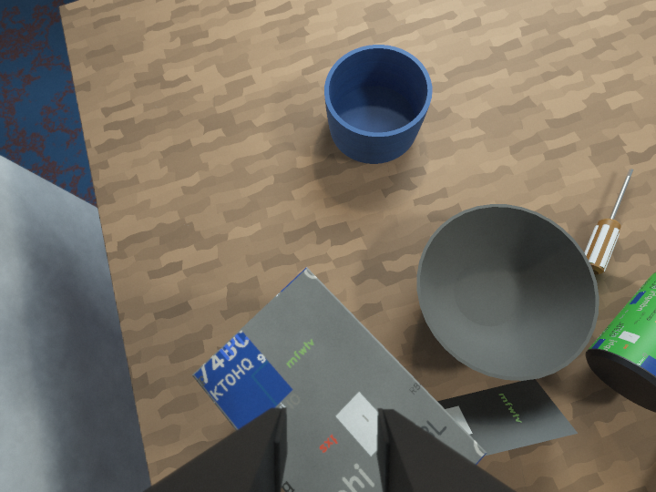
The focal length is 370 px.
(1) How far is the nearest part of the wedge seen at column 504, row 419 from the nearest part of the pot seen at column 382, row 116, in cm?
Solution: 25.8 centimetres
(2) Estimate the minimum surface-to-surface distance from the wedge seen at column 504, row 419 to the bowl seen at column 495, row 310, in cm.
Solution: 3.3 centimetres
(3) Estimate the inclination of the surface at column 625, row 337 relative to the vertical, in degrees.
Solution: 28°
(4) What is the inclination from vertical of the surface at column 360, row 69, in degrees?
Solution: 2°
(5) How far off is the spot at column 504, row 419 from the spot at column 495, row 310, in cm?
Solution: 10.1 centimetres
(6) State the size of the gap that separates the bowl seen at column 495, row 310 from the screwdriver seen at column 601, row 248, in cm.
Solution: 3.4 centimetres
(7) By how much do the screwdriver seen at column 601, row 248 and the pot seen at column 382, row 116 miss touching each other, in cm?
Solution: 21.0 centimetres
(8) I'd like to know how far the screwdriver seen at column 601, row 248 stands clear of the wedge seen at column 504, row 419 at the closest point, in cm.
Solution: 12.2 centimetres
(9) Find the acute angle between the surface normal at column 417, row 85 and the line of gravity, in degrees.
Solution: 88°
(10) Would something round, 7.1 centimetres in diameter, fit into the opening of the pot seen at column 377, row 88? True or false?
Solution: true
